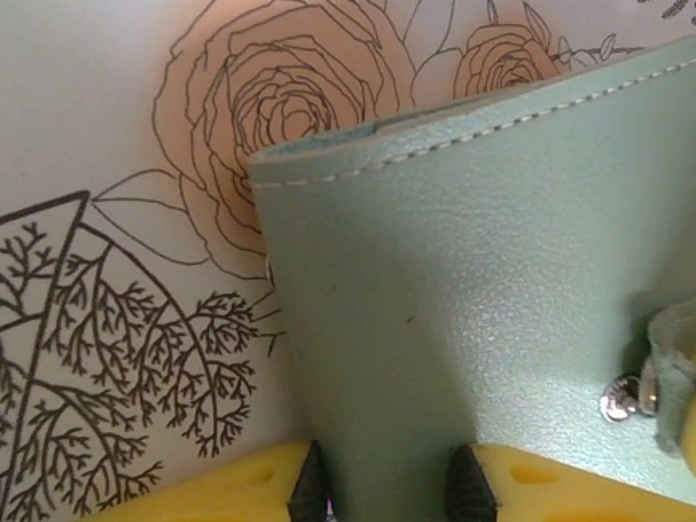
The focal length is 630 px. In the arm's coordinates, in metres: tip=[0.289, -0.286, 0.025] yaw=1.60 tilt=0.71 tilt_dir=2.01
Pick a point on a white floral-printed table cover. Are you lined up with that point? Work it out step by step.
White floral-printed table cover: pixel (95, 28)
Going straight down, the gripper lands at: (393, 470)
Error right in the picture ≈ -0.033 m
Error up in the picture ≈ 0.063 m
Picture right, in the arm's axes = (cos(yaw), sin(yaw)) = (cos(1.60), sin(1.60)) = (-0.029, 1.000)
Picture up, in the arm's axes = (-sin(yaw), cos(yaw)) = (-1.000, -0.029)
Move = error right × picture right + error up × picture up = -0.033 × (-0.029, 1.000) + 0.063 × (-1.000, -0.029) = (-0.062, -0.035) m
Target = tip + move = (0.289, -0.286) + (-0.062, -0.035) = (0.227, -0.321) m
Distance to move = √((-0.062)² + (-0.035)²) = 0.071 m
Lined up (within 0.02 m)? 0.071 ≥ 0.02, so no
